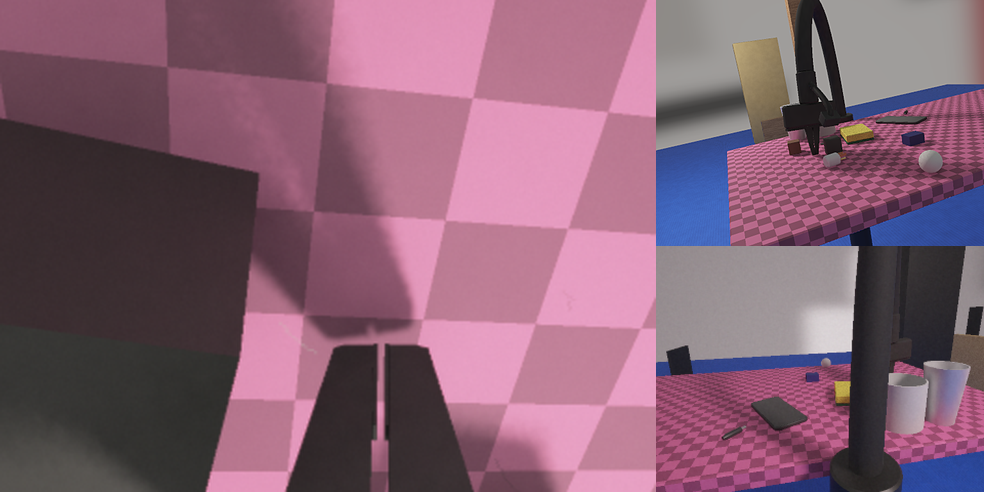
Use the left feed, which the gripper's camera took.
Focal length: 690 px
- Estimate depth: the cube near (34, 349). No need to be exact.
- 7cm
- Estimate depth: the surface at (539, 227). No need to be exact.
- 11cm
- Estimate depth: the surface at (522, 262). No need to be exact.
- 11cm
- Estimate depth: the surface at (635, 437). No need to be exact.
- 14cm
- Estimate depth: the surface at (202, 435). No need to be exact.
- 8cm
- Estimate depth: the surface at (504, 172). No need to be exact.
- 10cm
